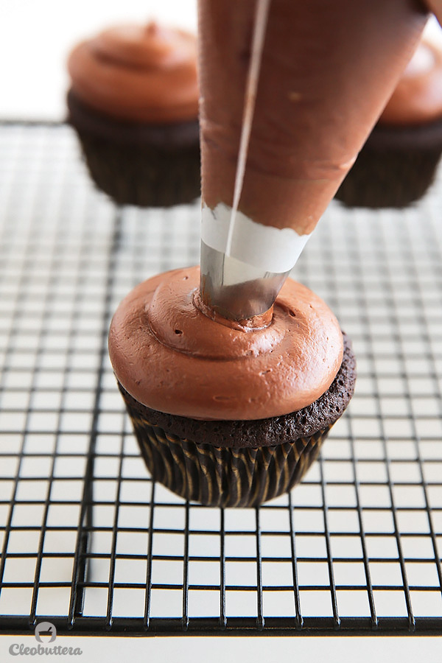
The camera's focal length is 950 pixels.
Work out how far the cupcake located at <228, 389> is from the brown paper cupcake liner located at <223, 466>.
36 mm
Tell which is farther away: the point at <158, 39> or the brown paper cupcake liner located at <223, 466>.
the point at <158, 39>
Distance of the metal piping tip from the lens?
263 mm
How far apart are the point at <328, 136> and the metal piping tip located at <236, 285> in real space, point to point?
57 mm
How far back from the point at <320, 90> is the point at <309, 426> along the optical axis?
73 mm
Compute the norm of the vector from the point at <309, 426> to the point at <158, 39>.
202 mm
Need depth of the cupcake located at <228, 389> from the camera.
271 mm
